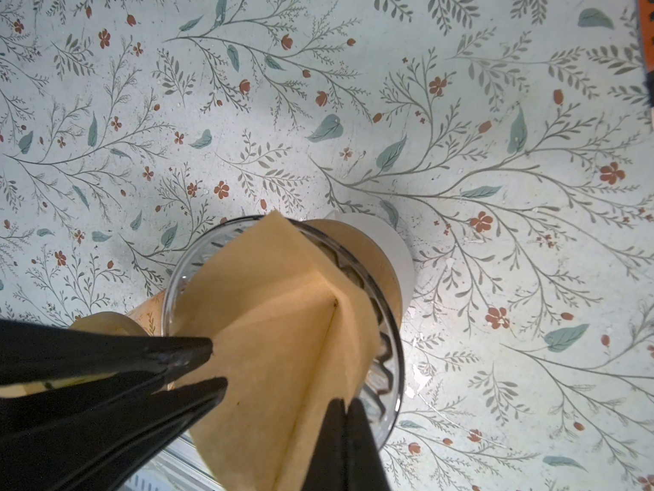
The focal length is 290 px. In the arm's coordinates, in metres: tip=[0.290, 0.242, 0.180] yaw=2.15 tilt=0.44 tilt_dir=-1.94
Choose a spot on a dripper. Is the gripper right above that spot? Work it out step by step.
Dripper: at (392, 355)
Spot straight below the gripper: (396, 288)
Gap right in the image ≈ 0.013 m
Gap up in the image ≈ 0.014 m, after correcting for the viewing angle (in raw pixels, the point is below the landing spot)
Image right, in the arm's axes = (cos(yaw), sin(yaw)) = (cos(2.15), sin(2.15)) = (-0.547, 0.837)
Image up, in the arm's axes = (-sin(yaw), cos(yaw)) = (-0.837, -0.547)
Move = gap right × image right + gap up × image up = 0.013 × (-0.547, 0.837) + 0.014 × (-0.837, -0.547) = (-0.019, 0.003) m
New position = tip + move = (0.290, 0.242) + (-0.019, 0.003) = (0.271, 0.245) m
Distance to move = √((-0.019)² + 0.003²) = 0.019 m
Lined up (within 0.02 m)? 0.019 < 0.02, so yes
